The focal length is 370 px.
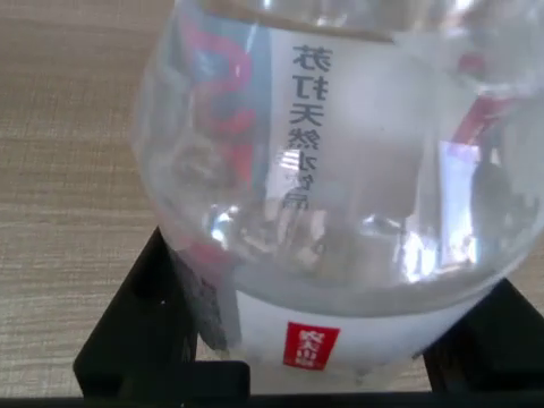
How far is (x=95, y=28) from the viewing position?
0.260 meters

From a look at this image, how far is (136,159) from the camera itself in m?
0.216

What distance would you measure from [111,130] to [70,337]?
0.120m

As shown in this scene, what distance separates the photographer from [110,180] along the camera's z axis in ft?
0.672

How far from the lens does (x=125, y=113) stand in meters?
0.230

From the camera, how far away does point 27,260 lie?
0.570ft

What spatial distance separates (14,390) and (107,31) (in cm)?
23.2

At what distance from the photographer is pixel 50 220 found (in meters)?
0.186

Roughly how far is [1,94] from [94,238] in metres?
0.112

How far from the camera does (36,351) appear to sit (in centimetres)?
15.7

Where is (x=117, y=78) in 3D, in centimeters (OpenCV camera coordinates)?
(-10.3, -8.4, 24.2)

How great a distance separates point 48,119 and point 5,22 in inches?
3.62

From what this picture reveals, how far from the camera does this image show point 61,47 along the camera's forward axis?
0.801 ft

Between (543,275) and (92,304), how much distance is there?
275mm

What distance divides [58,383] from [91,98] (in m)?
0.164

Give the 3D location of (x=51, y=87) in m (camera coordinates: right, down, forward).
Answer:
(-0.138, -0.073, 0.226)

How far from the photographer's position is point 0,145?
0.199 m

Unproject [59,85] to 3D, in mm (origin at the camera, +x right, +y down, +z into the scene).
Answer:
(-134, -75, 228)

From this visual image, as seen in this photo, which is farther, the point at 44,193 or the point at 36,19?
the point at 36,19
